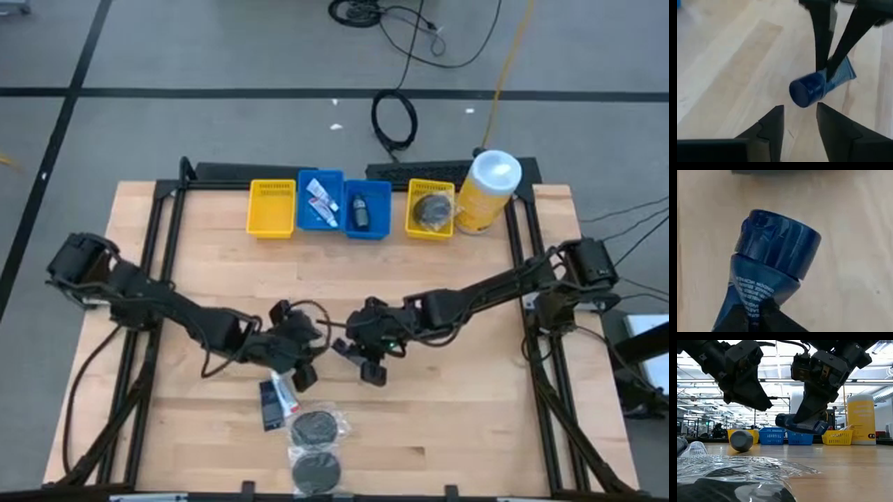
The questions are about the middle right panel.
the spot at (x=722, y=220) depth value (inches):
7.3
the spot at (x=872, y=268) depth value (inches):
6.8
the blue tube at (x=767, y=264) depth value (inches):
3.9
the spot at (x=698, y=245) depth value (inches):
7.1
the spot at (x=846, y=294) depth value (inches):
6.6
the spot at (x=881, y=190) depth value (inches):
7.5
